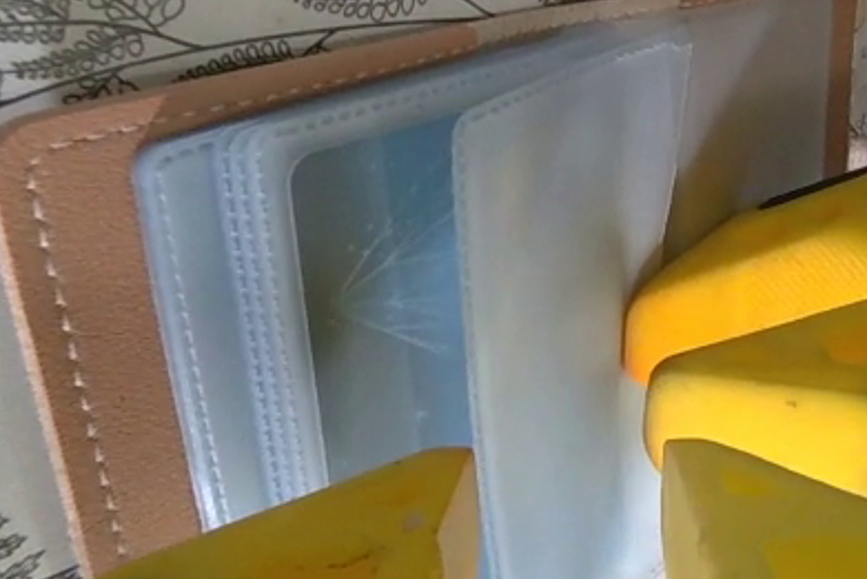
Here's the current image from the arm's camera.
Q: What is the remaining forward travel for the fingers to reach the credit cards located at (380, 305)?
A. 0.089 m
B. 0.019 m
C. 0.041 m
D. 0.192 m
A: B
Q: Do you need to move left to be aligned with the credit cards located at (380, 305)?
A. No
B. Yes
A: B
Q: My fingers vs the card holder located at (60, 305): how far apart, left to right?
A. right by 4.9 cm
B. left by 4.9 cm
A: B
